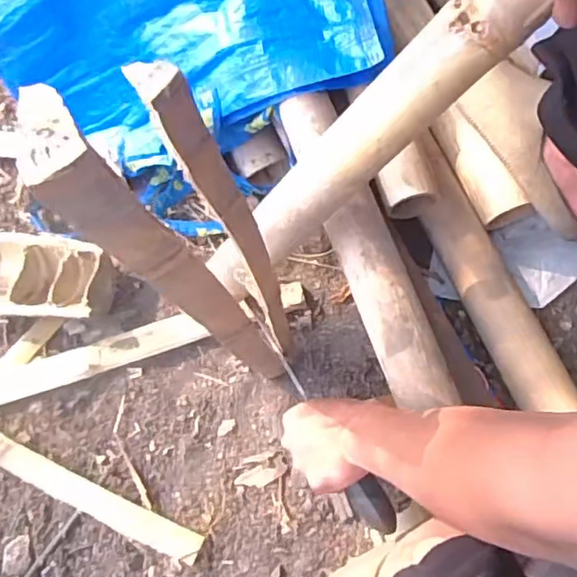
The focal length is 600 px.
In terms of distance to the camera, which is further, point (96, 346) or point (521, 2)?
point (96, 346)

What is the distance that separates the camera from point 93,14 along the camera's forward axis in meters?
0.735

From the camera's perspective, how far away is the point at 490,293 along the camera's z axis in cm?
62.5

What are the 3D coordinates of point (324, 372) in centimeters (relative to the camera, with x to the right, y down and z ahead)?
(4.6, 9.9, 71.0)

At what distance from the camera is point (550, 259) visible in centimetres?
68.7

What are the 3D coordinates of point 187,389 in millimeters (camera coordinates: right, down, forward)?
(-115, 118, 730)

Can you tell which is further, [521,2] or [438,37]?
[438,37]

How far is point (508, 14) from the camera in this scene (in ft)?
1.268

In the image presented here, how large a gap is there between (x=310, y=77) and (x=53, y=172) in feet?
1.472

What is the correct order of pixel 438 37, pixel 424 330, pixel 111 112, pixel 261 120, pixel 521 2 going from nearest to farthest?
pixel 521 2
pixel 438 37
pixel 424 330
pixel 261 120
pixel 111 112

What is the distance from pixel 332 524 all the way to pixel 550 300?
1.157 ft

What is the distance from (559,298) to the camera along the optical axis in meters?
0.673

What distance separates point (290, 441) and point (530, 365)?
0.864 ft

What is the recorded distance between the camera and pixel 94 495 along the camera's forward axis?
689mm

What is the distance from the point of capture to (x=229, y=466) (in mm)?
691

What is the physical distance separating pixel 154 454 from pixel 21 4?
54.6 cm

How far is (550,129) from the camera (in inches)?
22.64

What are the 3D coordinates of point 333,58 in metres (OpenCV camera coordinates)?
(0.051, -0.246, 0.628)

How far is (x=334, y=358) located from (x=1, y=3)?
1.890 feet

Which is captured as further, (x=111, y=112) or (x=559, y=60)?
(x=111, y=112)

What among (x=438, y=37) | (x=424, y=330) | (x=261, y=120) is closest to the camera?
(x=438, y=37)

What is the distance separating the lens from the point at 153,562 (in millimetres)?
670

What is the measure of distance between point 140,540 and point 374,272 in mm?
385
